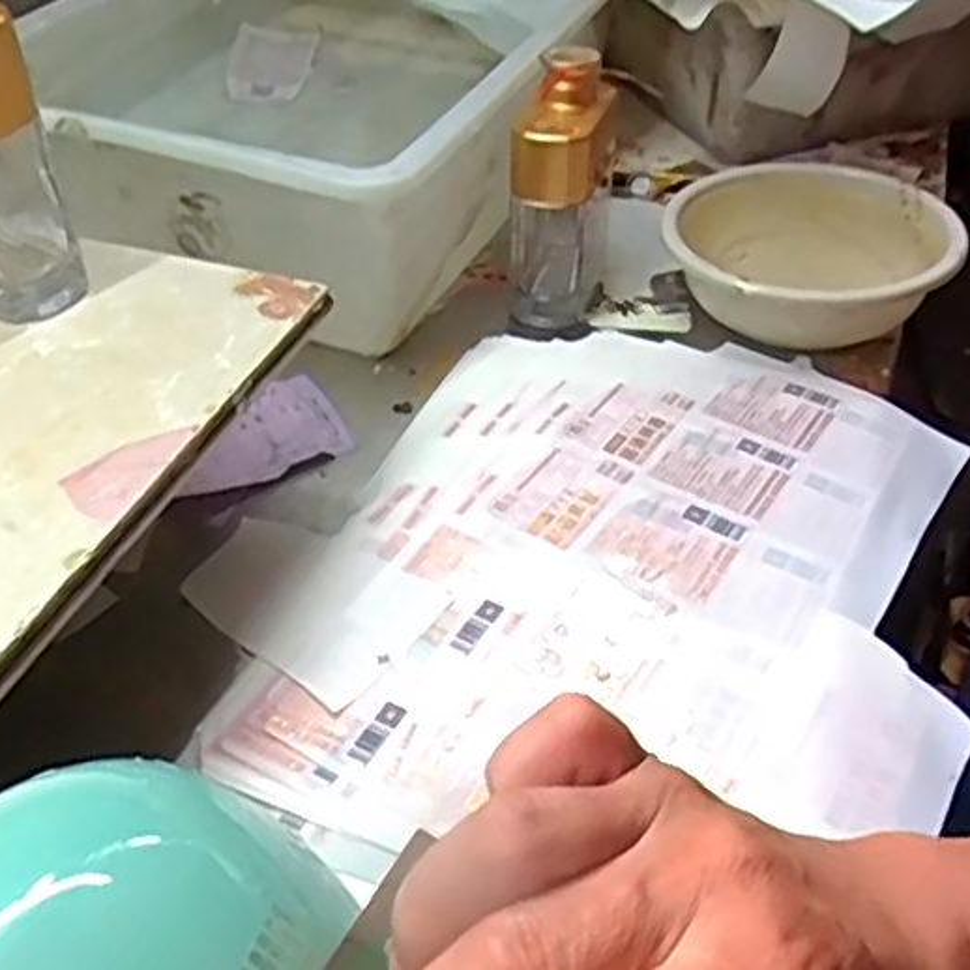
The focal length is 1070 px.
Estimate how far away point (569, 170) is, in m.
0.687
